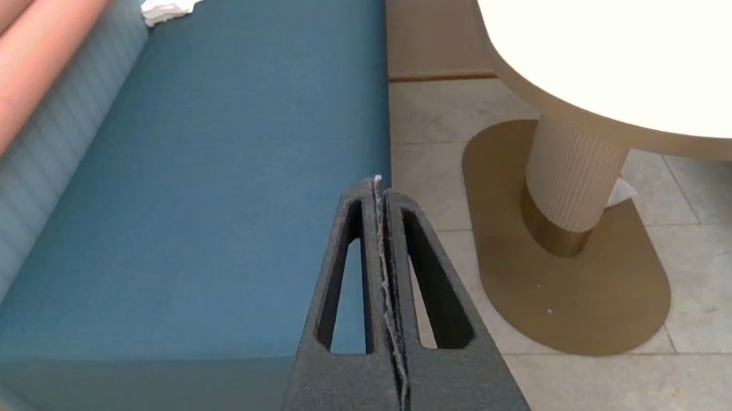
Question: Verify: point (703, 208) has smaller depth from the camera than point (125, 404). Write 1 for yes and 0 for no.
Answer: 0

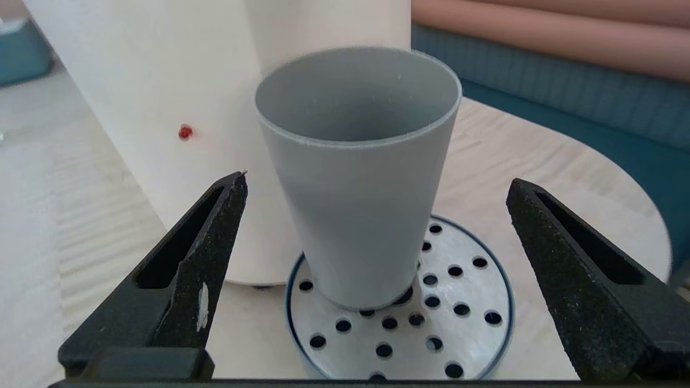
Question: Verify: point (196, 352) has smaller depth from the camera than point (604, 19). Write 1 for yes and 0 for no.
Answer: 1

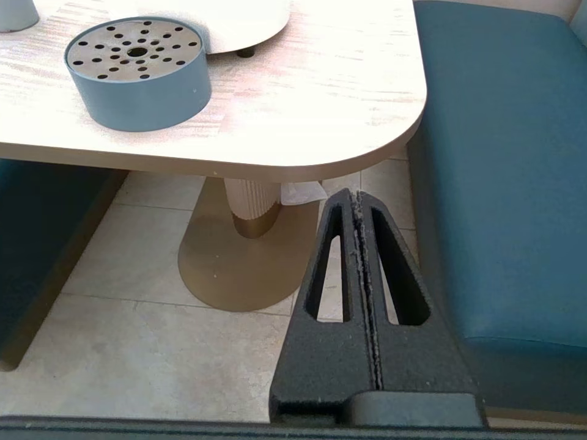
Question: Verify: point (227, 388) has smaller depth from the camera than point (514, 314). Write 1 for yes and 0 for no.
Answer: 0

